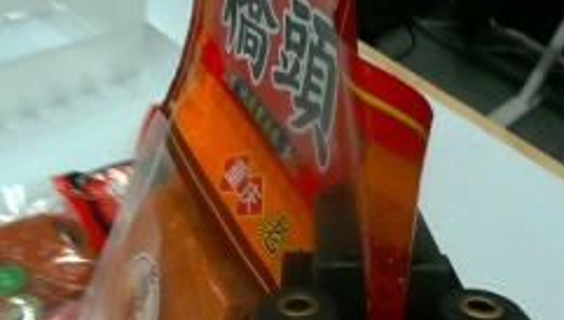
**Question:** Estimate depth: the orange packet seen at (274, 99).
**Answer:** Approx. 10.0 centimetres.

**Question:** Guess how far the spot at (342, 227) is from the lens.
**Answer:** Approx. 8.3 centimetres.

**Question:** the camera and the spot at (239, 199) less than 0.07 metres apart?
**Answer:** No.

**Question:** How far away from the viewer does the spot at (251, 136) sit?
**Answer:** Approx. 10.7 centimetres.

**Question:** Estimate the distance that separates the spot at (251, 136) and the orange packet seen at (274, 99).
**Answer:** Approx. 1.1 centimetres.

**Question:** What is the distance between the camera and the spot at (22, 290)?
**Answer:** Approx. 25.7 centimetres.

